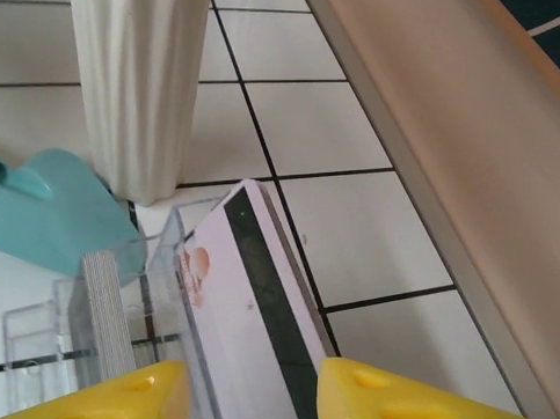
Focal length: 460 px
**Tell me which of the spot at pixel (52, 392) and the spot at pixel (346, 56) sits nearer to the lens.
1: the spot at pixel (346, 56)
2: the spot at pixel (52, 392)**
2

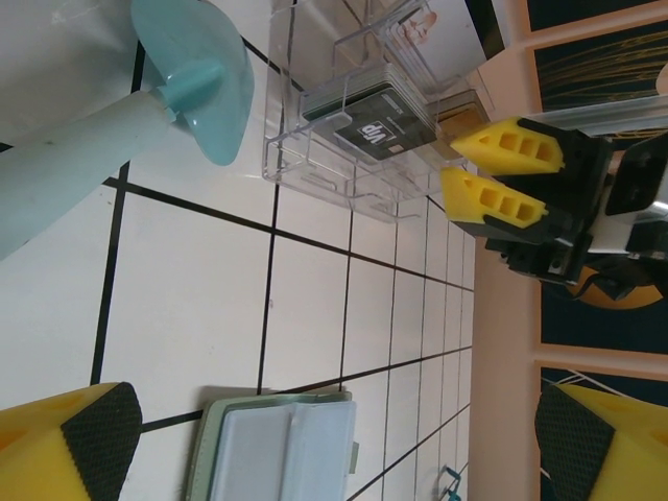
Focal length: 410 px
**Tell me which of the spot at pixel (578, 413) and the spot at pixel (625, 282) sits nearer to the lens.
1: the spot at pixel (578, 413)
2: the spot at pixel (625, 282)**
1

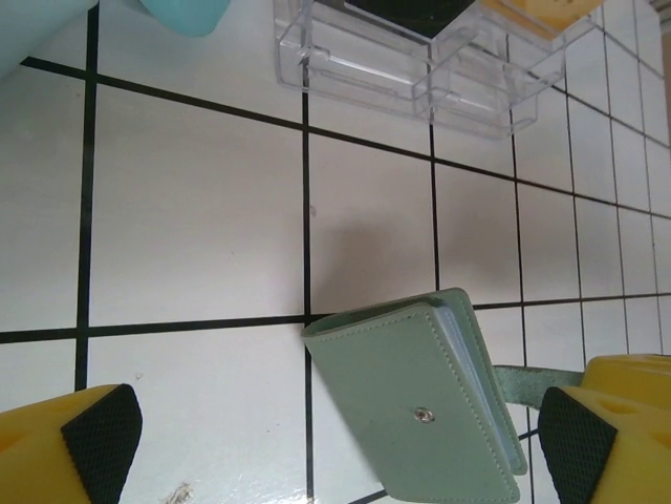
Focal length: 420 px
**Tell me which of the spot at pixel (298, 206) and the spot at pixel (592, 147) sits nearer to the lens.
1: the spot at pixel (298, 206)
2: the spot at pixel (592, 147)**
1

